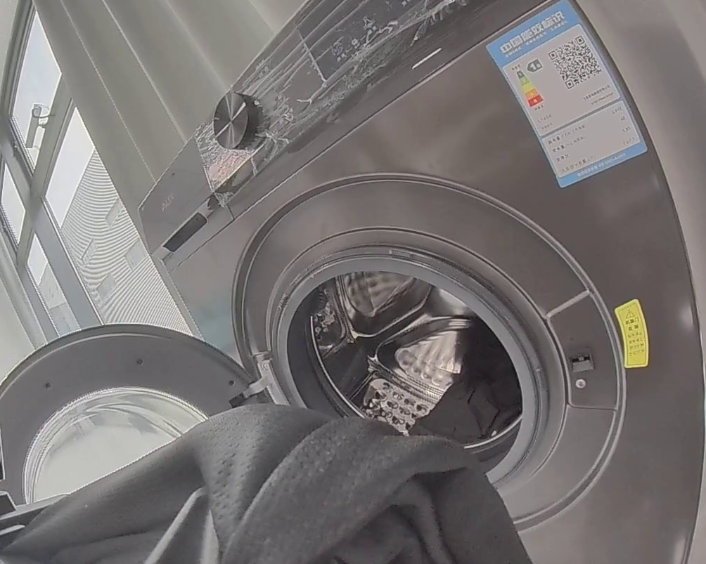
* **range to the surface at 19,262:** 2.680 m
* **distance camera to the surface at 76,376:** 0.359 m
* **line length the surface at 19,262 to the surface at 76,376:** 3.796 m
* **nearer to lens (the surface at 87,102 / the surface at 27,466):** the surface at 27,466
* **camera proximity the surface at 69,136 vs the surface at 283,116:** the surface at 283,116
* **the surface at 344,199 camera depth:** 0.341 m
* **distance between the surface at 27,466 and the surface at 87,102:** 1.283 m
